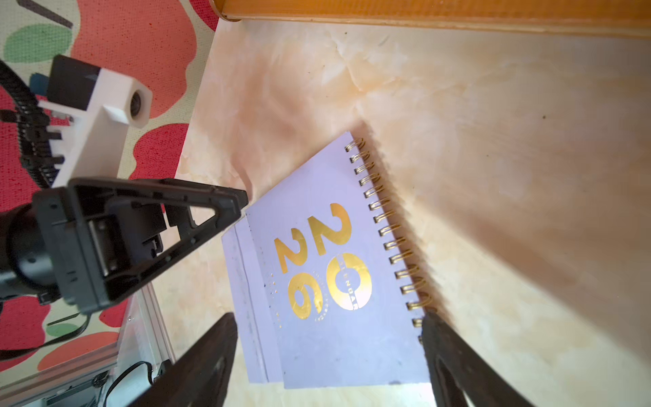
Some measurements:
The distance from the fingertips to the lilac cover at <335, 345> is 9 centimetres.
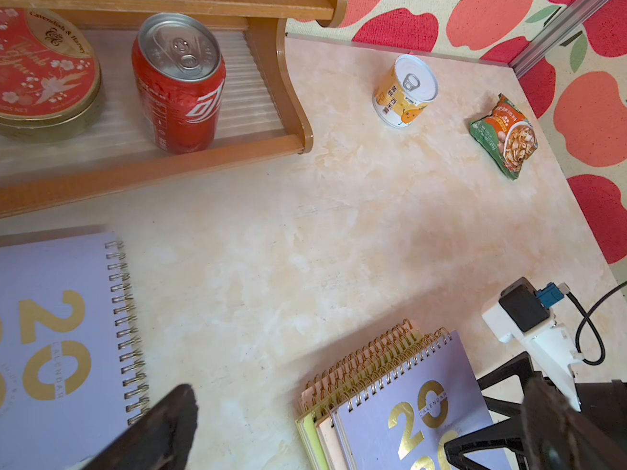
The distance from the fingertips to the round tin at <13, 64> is 34 centimetres.
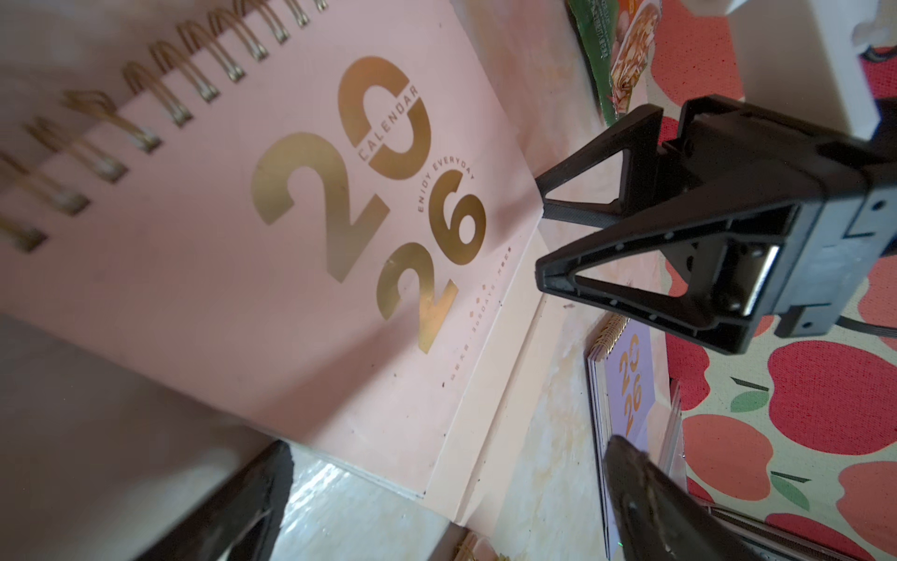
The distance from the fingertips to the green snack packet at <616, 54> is 31 centimetres.
